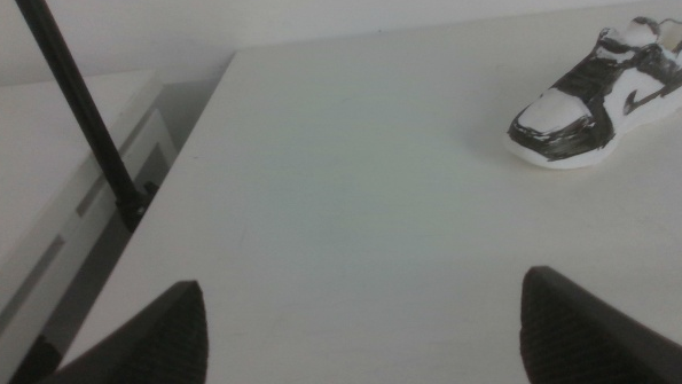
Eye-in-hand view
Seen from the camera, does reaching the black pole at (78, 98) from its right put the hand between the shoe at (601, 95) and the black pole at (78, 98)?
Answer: yes
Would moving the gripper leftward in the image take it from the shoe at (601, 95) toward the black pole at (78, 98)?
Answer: yes
